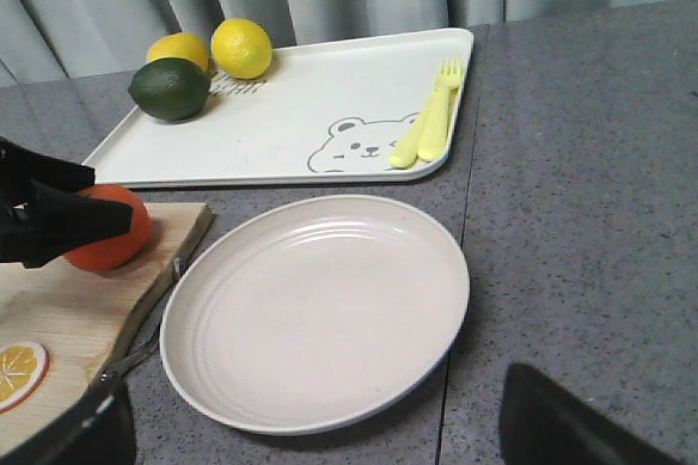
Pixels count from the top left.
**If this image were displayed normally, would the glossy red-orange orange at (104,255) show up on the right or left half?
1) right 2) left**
2) left

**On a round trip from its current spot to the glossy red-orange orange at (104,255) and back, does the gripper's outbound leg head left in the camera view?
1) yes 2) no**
1) yes

